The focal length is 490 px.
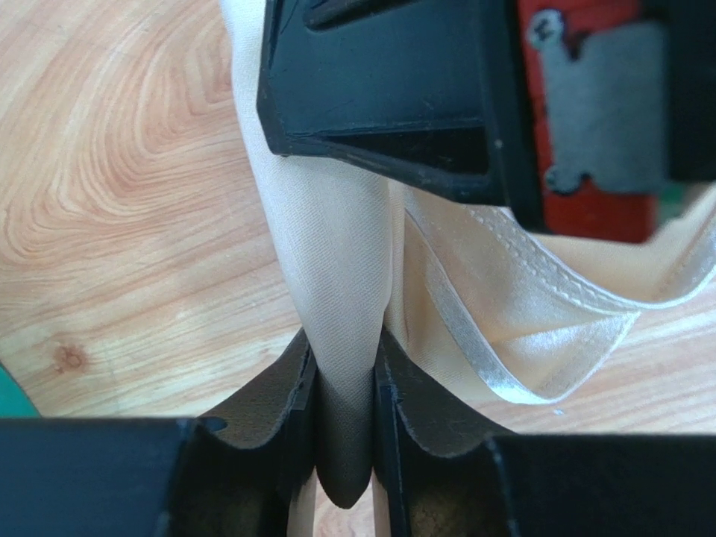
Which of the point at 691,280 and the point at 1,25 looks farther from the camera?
the point at 1,25

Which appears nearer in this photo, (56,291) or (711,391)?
(711,391)

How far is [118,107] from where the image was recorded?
0.151 metres

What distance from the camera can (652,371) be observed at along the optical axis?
14.1 cm

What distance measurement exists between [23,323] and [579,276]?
200 millimetres

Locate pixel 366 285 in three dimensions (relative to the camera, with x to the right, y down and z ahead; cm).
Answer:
(0.2, 0.4, 11.3)

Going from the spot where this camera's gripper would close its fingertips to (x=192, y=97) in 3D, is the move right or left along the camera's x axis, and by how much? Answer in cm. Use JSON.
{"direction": "left", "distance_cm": 4.7}

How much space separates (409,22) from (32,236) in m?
0.167

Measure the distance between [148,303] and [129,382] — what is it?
1.43 inches

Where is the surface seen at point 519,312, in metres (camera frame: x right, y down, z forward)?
(0.047, 0.013, 0.142)

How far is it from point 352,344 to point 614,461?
83 millimetres

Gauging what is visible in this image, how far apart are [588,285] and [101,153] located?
0.155 meters

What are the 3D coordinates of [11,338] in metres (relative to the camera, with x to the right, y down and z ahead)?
(-0.139, 0.028, 0.189)

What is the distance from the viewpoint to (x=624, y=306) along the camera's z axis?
134 millimetres

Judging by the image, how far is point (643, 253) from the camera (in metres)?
0.131

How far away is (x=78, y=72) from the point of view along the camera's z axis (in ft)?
0.494

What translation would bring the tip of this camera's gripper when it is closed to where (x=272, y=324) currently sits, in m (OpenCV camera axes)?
(-0.026, -0.002, 0.013)

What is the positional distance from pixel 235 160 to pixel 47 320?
0.339 ft

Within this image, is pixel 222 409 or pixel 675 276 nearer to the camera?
pixel 222 409

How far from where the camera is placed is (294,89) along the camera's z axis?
8.7 centimetres

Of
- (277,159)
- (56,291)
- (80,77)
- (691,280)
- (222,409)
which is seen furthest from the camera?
(56,291)

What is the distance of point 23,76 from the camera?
15.5 cm

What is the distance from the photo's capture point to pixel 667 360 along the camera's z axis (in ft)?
0.455

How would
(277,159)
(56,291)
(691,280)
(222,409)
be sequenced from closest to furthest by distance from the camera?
(222,409) → (277,159) → (691,280) → (56,291)

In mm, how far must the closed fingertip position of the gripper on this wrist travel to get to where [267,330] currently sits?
31

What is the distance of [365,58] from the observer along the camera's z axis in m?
0.072

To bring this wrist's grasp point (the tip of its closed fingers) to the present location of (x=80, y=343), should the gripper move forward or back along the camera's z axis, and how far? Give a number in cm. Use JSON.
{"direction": "forward", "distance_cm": 3.3}
